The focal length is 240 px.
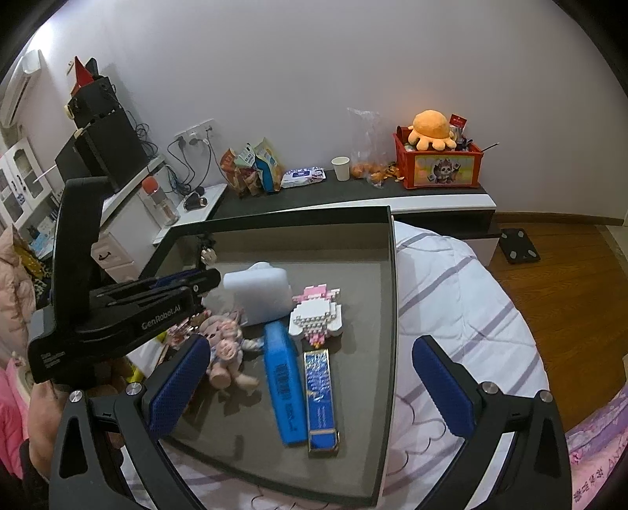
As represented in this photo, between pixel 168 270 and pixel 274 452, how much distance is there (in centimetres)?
25.8

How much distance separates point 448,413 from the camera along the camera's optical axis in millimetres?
68

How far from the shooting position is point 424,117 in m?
0.675

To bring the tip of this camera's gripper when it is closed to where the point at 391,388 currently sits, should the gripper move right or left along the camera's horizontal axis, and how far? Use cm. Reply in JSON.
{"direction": "right", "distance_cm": 4.6}

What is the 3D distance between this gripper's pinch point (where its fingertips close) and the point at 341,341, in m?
0.079

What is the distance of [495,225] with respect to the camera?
0.771 meters

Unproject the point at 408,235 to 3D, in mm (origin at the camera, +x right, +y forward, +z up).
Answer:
(114, 261, 39)

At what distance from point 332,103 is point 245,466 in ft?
3.521

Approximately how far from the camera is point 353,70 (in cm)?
68.8

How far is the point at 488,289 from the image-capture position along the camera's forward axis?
19.0 centimetres

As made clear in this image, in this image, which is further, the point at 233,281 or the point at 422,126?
the point at 422,126

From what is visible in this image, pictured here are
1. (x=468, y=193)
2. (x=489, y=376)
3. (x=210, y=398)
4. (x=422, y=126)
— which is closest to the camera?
(x=489, y=376)

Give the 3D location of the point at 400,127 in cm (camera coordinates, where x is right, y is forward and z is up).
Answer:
(36.4, 79.4, 56.3)

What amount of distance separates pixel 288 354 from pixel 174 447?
153 millimetres

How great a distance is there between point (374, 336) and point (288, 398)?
0.087m

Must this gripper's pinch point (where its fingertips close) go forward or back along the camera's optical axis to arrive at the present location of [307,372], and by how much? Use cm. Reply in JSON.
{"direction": "forward", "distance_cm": 4.2}

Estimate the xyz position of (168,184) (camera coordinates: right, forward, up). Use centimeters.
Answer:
(-75.7, 108.4, 45.3)

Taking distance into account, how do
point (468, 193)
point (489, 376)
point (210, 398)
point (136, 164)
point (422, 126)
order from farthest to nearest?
point (136, 164), point (468, 193), point (422, 126), point (210, 398), point (489, 376)

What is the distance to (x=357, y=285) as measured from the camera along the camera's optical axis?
233 millimetres

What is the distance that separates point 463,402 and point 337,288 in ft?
0.587

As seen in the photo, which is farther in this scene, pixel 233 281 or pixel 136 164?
pixel 136 164

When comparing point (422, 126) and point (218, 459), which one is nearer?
point (218, 459)

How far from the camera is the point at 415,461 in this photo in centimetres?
11.9

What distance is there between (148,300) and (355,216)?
192 mm

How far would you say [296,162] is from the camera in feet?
3.419

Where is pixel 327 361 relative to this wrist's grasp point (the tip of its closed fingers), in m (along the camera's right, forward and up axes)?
(0.013, 0.045, -0.033)

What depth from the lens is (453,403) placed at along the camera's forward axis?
66 mm
